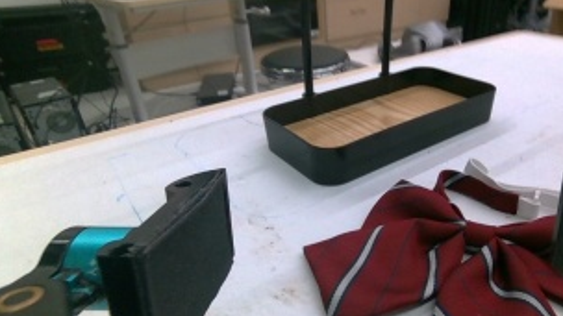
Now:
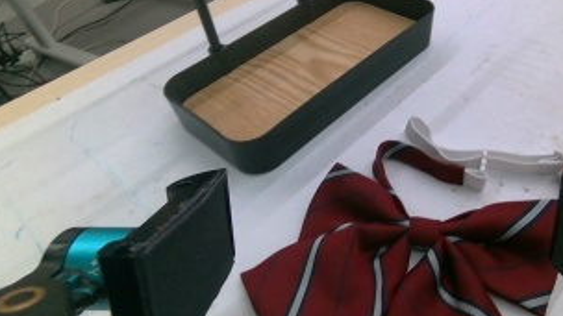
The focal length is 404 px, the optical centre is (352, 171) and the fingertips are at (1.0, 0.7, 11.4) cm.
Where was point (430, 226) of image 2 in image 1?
[485, 228]
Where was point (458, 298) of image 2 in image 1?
[509, 289]
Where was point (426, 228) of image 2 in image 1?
[481, 229]
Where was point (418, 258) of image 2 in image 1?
[472, 253]
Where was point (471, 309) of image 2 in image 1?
[525, 296]
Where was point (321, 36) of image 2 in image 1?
[394, 103]
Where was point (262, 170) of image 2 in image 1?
[332, 183]
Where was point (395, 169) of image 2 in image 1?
[454, 195]
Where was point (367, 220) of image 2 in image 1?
[426, 218]
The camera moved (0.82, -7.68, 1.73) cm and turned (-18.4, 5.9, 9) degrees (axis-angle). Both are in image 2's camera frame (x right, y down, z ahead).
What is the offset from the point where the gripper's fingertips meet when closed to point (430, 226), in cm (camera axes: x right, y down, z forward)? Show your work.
Same point in image 1: (485, 228)
Lens distortion: small
With the camera's turn undone = (485, 228) rotated by (18.4, -5.9, -9) degrees = (439, 80)
Shift in y = 80 - 226 = -146 px
Pixels from centre = 80 - 171 = -91 px
Depth = (focal length * move down - pixels from centre * move ahead) / shift = (404 * (-7.68) - (-91) * 1.73) / (-146) = (-3102.72 - (-157.43)) / (-146) = -2945.29 / (-146) = 20.2 cm
Right of the camera = (x - centre x) * depth / focal length = (430 - 352) * 20.2 / 404 = 3.9 cm
Down from the camera = (y - centre y) * depth / focal length = (226 - 171) * 20.2 / 404 = 2.8 cm
From the fingertips = (right, down, depth) - fingertips = (3.9, 2.8, 20.2) - (1.0, 0.7, 11.4) = (2.9, 2.1, 8.8) cm
Between the fingers? no
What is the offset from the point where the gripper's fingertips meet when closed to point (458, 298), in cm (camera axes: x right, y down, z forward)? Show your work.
Same point in image 1: (509, 289)
Lens distortion: small
With the camera's turn undone = (509, 289) rotated by (18.4, -5.9, -9) degrees = (464, 134)
Shift in y = 134 - 298 = -164 px
Pixels from centre = 134 - 171 = -37 px
Depth = (focal length * move down - pixels from centre * move ahead) / shift = (404 * (-7.68) - (-37) * 1.73) / (-164) = (-3102.72 - (-64.01)) / (-164) = -3038.71 / (-164) = 18.5 cm
Right of the camera = (x - centre x) * depth / focal length = (458 - 352) * 18.5 / 404 = 4.9 cm
Down from the camera = (y - centre y) * depth / focal length = (298 - 171) * 18.5 / 404 = 5.8 cm
From the fingertips = (right, down, depth) - fingertips = (4.9, 5.8, 18.5) - (1.0, 0.7, 11.4) = (3.9, 5.1, 7.1) cm
Between the fingers? no
